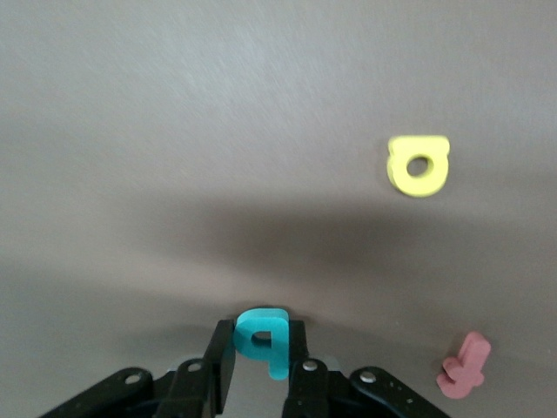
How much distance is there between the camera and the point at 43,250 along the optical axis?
16.1cm

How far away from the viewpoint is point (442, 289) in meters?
0.16

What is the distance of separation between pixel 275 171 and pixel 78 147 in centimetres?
9.0

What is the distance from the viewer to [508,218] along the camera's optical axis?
0.15 meters

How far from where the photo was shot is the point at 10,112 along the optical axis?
0.491 ft

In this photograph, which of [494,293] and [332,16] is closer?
[332,16]

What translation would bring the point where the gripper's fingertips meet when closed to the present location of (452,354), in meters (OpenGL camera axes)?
(0.095, -0.008, -0.001)

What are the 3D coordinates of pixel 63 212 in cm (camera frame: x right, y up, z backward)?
(-10.3, 0.0, -15.7)

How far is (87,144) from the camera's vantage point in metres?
0.15

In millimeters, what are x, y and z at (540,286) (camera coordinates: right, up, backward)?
(122, -35, -158)

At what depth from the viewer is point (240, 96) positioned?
0.15 m

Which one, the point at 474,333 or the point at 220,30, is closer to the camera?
the point at 220,30

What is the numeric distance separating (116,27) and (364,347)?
185 millimetres

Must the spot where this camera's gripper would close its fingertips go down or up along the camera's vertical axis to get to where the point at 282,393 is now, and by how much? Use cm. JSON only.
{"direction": "down", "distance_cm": 3.0}

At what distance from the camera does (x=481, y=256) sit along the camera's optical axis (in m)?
0.16

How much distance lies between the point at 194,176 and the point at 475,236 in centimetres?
13.2

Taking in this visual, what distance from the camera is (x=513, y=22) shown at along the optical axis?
0.14 meters

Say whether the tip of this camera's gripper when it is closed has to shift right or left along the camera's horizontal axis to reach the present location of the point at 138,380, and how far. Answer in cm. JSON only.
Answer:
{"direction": "left", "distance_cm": 3.6}

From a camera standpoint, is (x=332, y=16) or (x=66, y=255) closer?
(x=332, y=16)

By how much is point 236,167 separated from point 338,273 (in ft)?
0.22

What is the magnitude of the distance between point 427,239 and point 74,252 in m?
0.17

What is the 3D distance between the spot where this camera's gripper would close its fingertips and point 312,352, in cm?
2.7

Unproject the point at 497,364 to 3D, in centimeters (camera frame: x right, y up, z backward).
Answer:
(10.7, -7.5, -16.6)

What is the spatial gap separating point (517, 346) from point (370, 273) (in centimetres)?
8.3

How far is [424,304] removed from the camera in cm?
16.1
